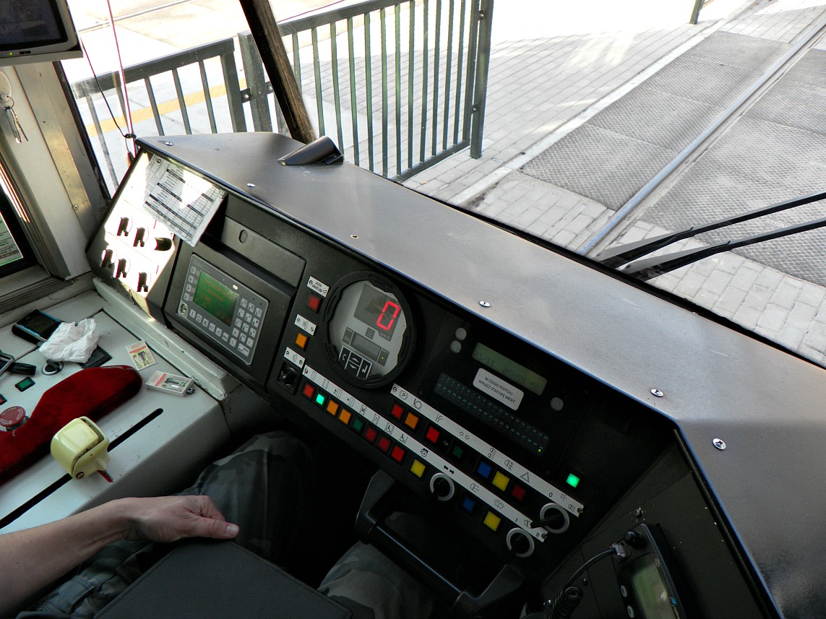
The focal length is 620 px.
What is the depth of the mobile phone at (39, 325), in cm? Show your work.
Edges: (11, 330), (61, 322)
True span parallel to the image plane ≈ 8.9 cm
Apparent span = √((61 - 11)² + (330 - 322)²) = 51 px
Distance from the camera = focal length · true span / apparent span = 620 · 8.9 / 51 = 108.2 cm
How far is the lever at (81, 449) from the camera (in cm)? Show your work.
Edges: (81, 416), (81, 478)
True span parallel to the image plane ≈ 8.7 cm
Apparent span = 478 - 416 = 62 px
Distance from the camera = focal length · true span / apparent span = 620 · 8.7 / 62 = 87.0 cm
